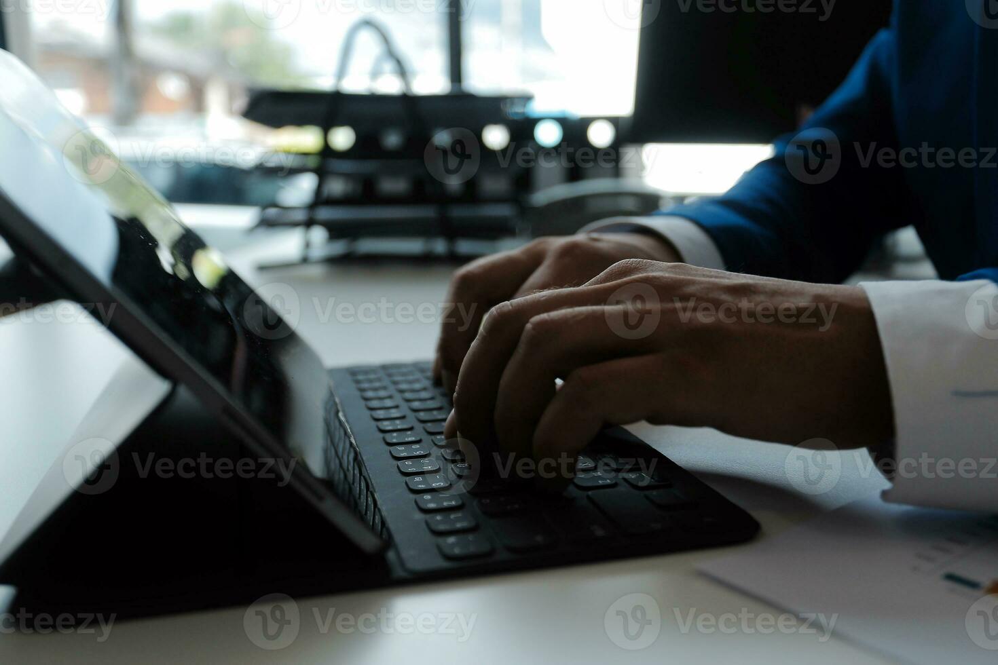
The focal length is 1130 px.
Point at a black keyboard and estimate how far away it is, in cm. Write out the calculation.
Pixel: (512, 509)
Opposite edges: (359, 446), (749, 537)
Size in pixels = √((749 − 359)² + (537 − 446)²) = 400 px
Real size ≈ 15.0 cm
Depth = focal length × real size / size in pixels = 1130 × 15.0 / 400 = 42.4 cm
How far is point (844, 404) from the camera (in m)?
0.433
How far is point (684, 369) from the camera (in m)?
0.432
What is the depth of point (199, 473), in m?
0.423
